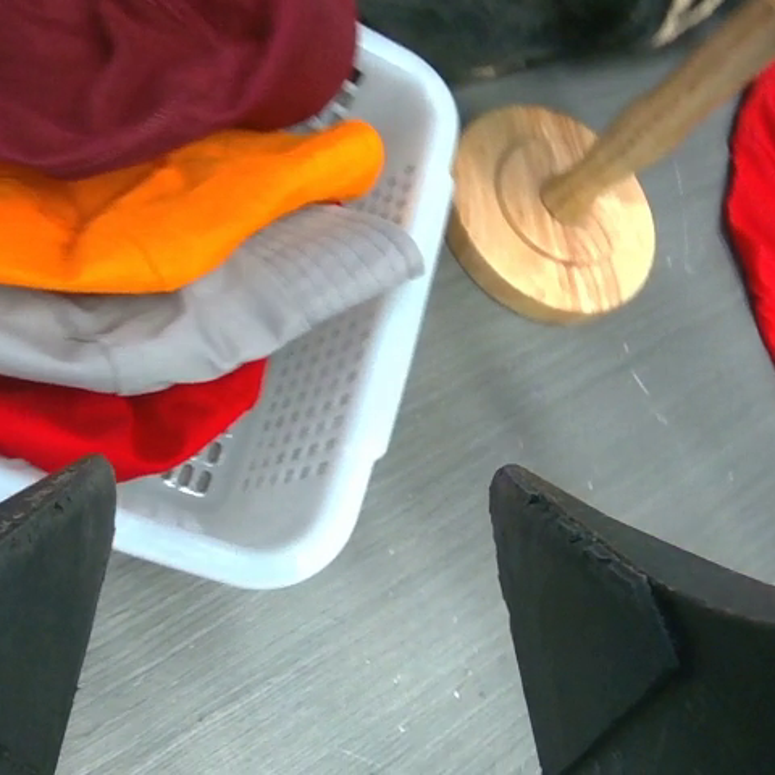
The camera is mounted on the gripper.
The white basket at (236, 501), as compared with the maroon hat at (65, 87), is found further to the right in the image.
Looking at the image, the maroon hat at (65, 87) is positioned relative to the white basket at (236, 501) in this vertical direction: up.
